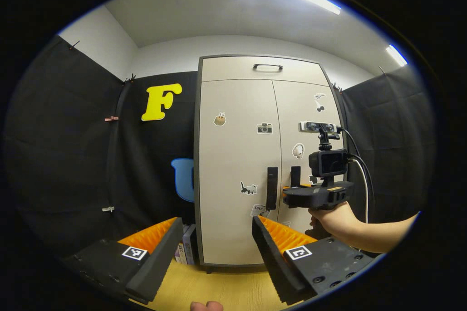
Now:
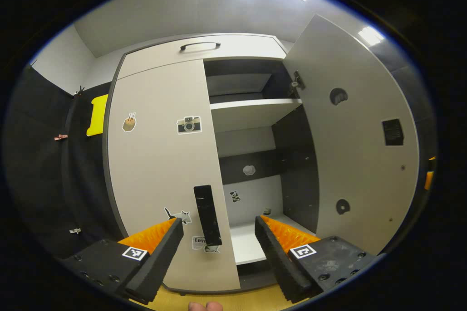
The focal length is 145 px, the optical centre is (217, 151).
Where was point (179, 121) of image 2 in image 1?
[258, 124]
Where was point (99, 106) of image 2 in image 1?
[155, 95]
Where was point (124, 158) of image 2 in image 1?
[214, 145]
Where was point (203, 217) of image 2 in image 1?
[269, 188]
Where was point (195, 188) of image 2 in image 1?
[268, 168]
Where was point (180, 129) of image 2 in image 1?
[259, 130]
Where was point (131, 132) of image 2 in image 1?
[221, 127]
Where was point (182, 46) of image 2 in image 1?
[254, 65]
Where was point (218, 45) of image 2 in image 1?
[280, 68]
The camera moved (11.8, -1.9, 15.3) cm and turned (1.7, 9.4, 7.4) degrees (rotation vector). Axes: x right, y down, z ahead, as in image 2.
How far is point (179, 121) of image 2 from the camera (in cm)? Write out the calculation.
In image 1: (258, 124)
Lens distortion: too large to triangulate
Depth ≈ 27.6 cm
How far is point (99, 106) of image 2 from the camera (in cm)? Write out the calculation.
In image 1: (155, 95)
Lens distortion: too large to triangulate
Depth ≈ 63.0 cm
